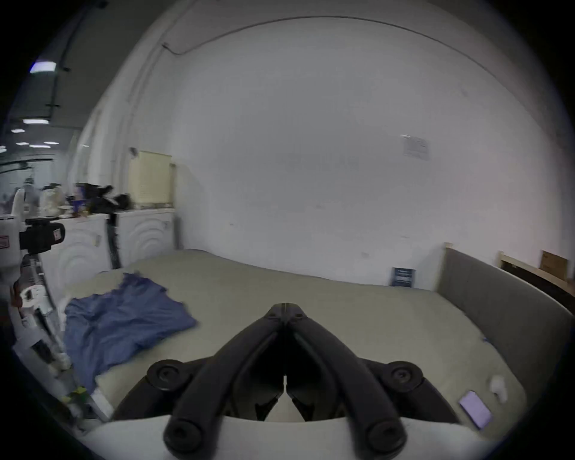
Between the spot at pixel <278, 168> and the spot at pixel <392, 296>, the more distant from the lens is the spot at pixel <278, 168>.
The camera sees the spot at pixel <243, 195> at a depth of 48.2 inches.
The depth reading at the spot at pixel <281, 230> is 46.3 inches.
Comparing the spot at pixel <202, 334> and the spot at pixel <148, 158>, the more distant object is the spot at pixel <148, 158>.
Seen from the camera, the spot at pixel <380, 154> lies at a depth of 37.1 inches.
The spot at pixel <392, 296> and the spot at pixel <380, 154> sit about 35.4 inches from each other.
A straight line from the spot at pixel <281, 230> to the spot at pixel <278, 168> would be 17.0 inches long.
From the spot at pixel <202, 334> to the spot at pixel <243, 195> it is 38.6 inches.
